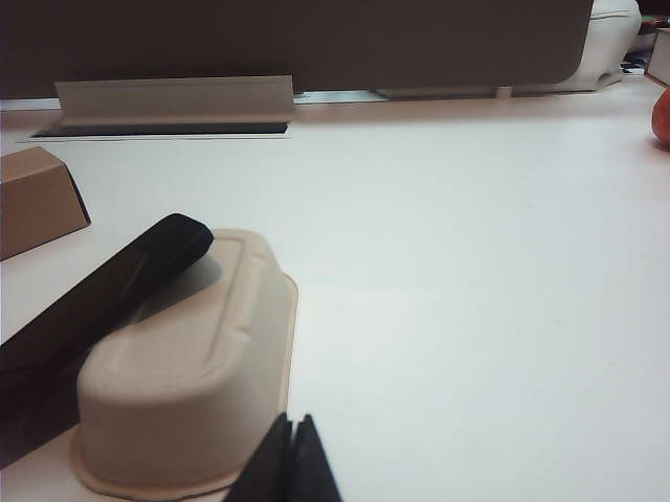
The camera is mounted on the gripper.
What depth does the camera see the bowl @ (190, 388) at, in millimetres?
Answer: ~214 millimetres
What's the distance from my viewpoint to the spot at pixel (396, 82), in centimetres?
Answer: ~73.6 centimetres
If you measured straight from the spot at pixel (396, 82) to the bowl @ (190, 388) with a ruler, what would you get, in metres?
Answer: ~0.632 metres
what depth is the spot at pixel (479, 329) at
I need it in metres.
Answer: ~0.313 metres
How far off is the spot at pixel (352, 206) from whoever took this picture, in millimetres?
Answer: ~467 millimetres
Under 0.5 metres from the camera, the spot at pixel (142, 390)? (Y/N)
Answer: Y
